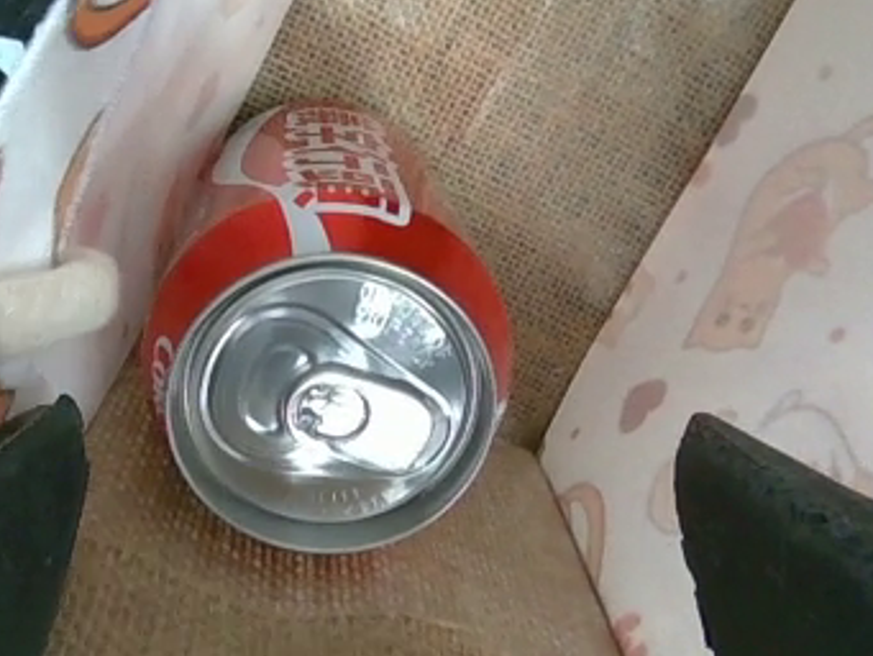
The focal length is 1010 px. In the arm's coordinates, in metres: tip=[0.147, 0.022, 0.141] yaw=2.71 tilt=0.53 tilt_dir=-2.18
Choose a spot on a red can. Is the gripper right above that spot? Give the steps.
Red can: pixel (328, 354)
Where the gripper would land: (367, 394)
Error right in the picture ≈ -0.006 m
Error up in the picture ≈ 0.007 m
Picture right, in the arm's axes = (cos(yaw), sin(yaw)) = (cos(2.71), sin(2.71)) = (-0.908, 0.418)
Picture up, in the arm's axes = (-sin(yaw), cos(yaw)) = (-0.418, -0.908)
Move = error right · picture right + error up · picture up = -0.006 · (-0.908, 0.418) + 0.007 · (-0.418, -0.908) = (0.003, -0.009) m
Goal = tip + move = (0.147, 0.022) + (0.003, -0.009) = (0.150, 0.013) m
Length of the move = √(0.003² + (-0.009)²) = 0.009 m
Lined up (within 0.02 m)? 0.009 < 0.02, so yes
